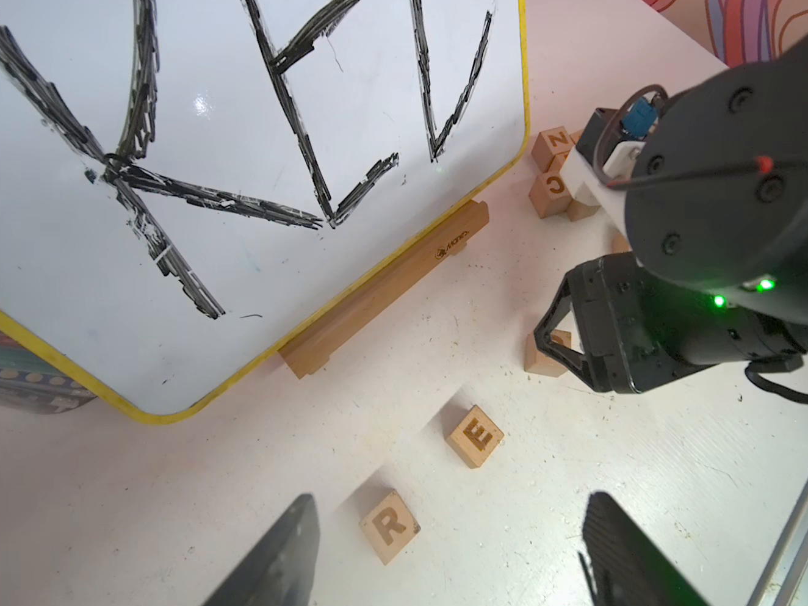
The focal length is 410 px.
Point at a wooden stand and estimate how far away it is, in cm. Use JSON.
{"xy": [306, 351], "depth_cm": 27.7}
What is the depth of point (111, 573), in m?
0.26
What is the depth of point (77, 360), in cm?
19.8
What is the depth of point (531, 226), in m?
0.41
